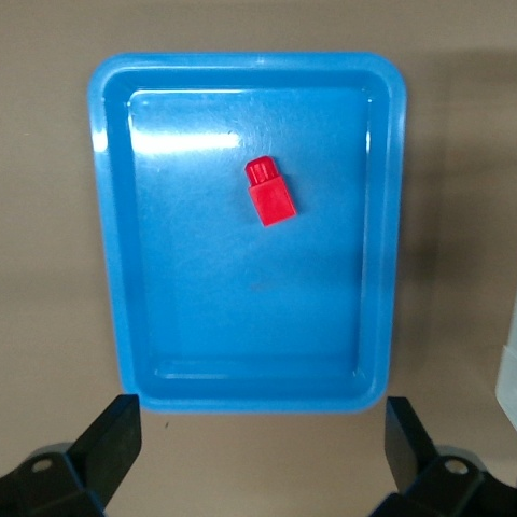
Prompt: Relative to my gripper, is the shallow blue tray at [240, 315] on the left or the right?
Response: left

Prompt: How far must the jaws travel forward to reach the level of the shallow blue tray at [240, 315]? Measure in cm.
Response: 25.9 cm

